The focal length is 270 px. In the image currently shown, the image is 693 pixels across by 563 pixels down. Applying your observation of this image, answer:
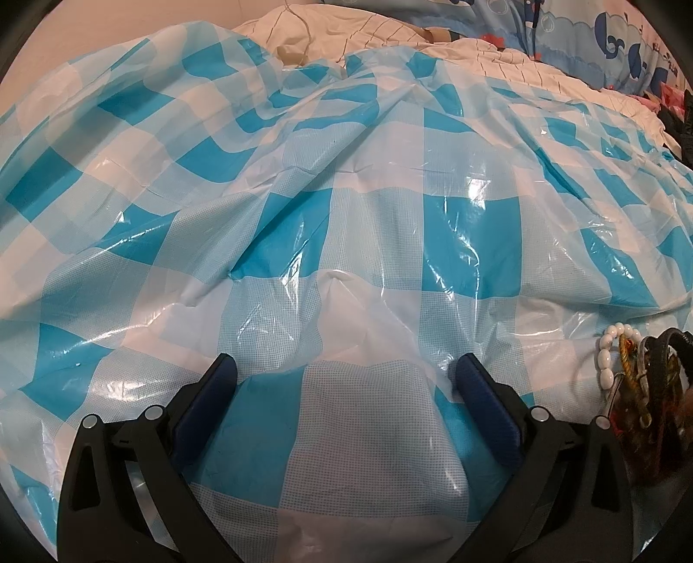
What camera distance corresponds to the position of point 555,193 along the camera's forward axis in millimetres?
134

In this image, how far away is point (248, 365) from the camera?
0.11 m

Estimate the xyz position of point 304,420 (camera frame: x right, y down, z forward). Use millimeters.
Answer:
(-12, 42, 74)

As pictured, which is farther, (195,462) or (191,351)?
(191,351)

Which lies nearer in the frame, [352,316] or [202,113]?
[352,316]

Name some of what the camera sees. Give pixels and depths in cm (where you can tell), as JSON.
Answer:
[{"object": "white bead bracelet", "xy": [607, 354]}, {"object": "blue-and-white checked plastic sheet", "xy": [346, 242], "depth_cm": 13.1}]

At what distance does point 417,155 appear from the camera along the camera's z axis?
0.14 m

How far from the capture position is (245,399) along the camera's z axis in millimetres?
89

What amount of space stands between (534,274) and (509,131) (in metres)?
0.17

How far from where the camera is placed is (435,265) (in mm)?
122

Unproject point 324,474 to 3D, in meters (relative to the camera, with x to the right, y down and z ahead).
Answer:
(-0.006, 0.054, 0.061)

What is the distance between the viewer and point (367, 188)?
14.5 centimetres

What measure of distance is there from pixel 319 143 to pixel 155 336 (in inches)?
5.38

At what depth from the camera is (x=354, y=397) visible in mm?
79

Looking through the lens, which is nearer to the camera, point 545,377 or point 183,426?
point 183,426

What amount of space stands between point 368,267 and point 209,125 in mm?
202

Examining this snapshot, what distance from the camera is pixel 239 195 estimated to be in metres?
0.13

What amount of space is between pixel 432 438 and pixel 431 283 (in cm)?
7.1
